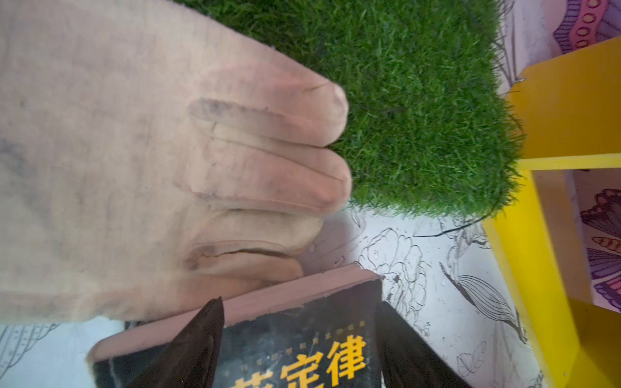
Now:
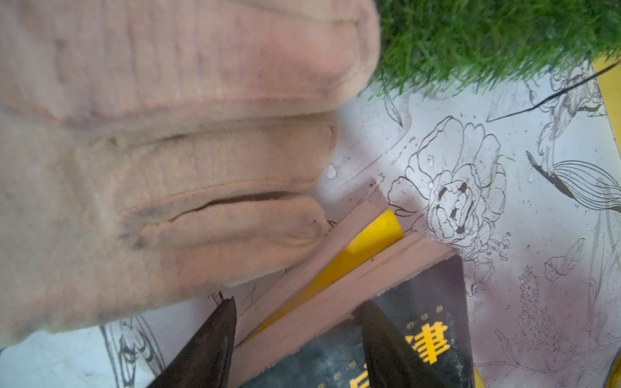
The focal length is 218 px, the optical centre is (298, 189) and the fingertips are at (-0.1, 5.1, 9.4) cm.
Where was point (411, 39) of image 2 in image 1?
[367, 187]
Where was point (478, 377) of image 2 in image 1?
out of view
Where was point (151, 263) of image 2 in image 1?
[192, 282]
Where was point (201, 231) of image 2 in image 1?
[229, 266]
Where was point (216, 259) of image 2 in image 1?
[230, 290]
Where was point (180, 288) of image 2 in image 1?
[202, 305]
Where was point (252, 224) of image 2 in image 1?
[259, 269]
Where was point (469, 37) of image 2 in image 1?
[397, 191]
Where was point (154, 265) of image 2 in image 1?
[193, 285]
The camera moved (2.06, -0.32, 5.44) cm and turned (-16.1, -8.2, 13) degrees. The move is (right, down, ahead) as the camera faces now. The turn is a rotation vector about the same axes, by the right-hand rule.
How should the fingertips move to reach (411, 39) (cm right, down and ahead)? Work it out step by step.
In image 1: (367, 187)
Lens distortion: small, but non-square pixels can throw off triangulation
Depth ≈ 8.0 cm
Right of the camera ≈ 4.2 cm
Down from the camera ≈ -5.1 cm
Offset = (right, down, depth) - fingertips = (4.2, -5.1, 8.0) - (-0.1, 5.1, 9.4) = (4.3, -10.2, -1.4) cm
Between the fingers? no
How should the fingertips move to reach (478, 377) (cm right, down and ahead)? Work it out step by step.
In image 1: out of view, so can't triangulate
Depth ≈ 17.3 cm
Right of the camera ≈ 14.4 cm
Down from the camera ≈ 14.0 cm
Offset = (right, down, depth) - fingertips = (14.4, 14.0, 17.3) - (-0.1, 5.1, 9.4) = (14.5, 8.9, 7.9) cm
Between the fingers? no
